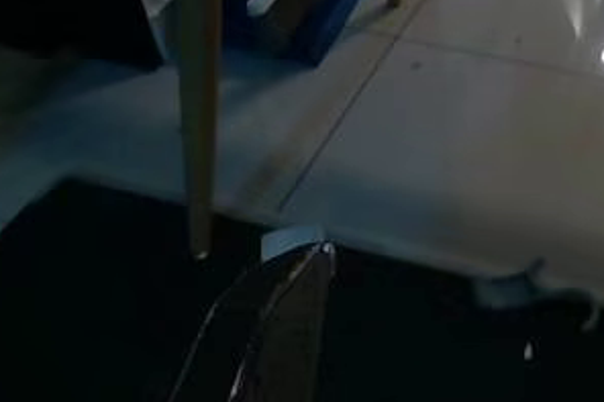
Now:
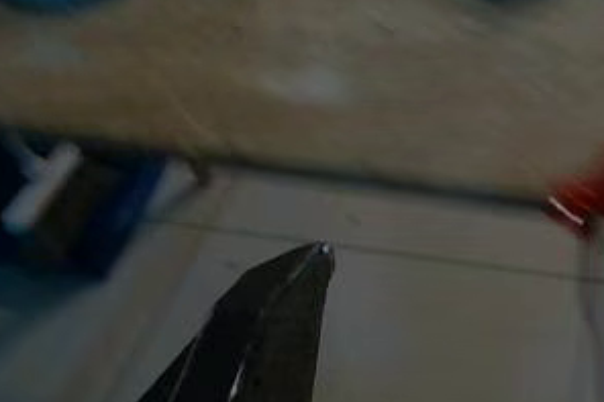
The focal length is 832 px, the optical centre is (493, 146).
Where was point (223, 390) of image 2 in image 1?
on the gripper
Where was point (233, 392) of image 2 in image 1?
on the gripper
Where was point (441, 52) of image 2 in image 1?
out of view
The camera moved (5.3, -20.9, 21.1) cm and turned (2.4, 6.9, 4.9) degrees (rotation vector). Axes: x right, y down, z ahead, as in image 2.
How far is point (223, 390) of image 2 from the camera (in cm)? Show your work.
Same point in image 1: it moves with the camera, so can't triangulate
Estimated depth ≈ 7.6 cm
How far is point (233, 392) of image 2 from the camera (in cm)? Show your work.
Same point in image 1: it moves with the camera, so can't triangulate
Estimated depth ≈ 7.6 cm
